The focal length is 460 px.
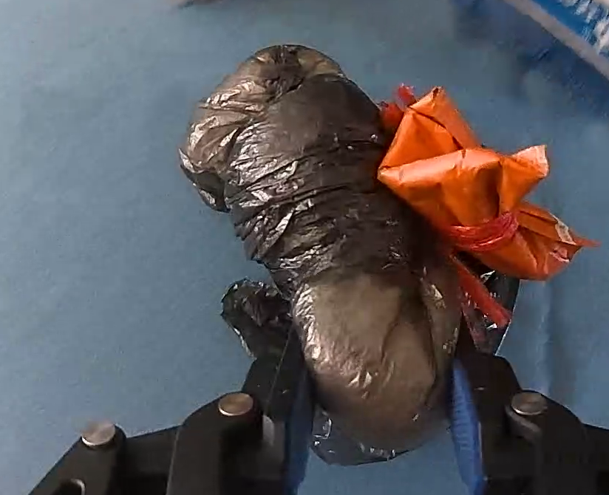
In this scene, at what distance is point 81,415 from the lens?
5.06 inches

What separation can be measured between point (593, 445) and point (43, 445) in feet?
0.508

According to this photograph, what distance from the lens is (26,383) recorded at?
0.424 ft

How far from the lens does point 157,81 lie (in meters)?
0.163

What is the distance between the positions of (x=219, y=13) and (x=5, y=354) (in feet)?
0.521

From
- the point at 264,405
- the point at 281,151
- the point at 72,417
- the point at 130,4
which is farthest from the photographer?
the point at 130,4

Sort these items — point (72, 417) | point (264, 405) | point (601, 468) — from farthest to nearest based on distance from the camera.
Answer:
1. point (72, 417)
2. point (264, 405)
3. point (601, 468)

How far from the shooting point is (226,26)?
0.566 feet

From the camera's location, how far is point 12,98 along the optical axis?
15.6 centimetres

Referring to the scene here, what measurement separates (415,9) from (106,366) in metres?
0.194

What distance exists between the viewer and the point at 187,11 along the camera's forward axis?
0.569 ft

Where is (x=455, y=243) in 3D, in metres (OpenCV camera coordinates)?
(0.035, -0.001, 0.102)

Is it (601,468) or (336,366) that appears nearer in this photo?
(601,468)

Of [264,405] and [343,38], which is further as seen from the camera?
[343,38]

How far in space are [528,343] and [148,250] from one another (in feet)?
0.446

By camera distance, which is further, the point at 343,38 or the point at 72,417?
the point at 343,38

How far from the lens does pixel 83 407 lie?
5.10 inches

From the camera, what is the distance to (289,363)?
9.4 centimetres

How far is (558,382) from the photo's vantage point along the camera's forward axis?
0.143m

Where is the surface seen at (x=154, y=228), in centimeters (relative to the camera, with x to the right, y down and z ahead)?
(-5.1, -0.6, 14.8)

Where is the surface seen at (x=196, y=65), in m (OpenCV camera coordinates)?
(-0.045, -0.070, 0.166)

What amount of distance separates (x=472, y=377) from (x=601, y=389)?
0.104m

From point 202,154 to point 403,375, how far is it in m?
0.074
